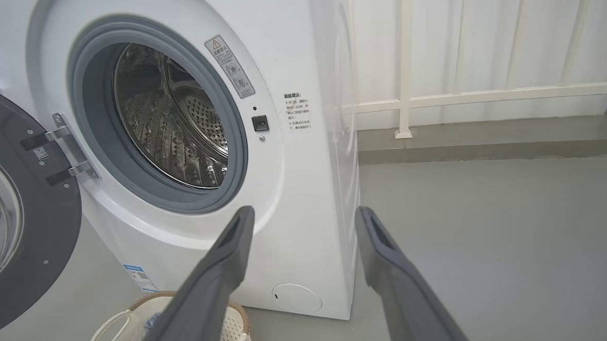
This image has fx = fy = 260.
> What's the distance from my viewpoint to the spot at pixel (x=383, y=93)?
41.8 in.
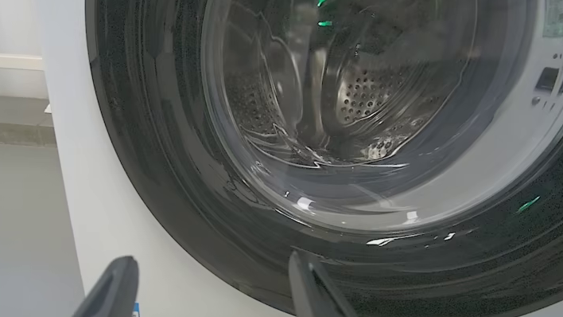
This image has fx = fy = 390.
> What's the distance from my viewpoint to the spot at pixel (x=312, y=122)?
16.9 in.
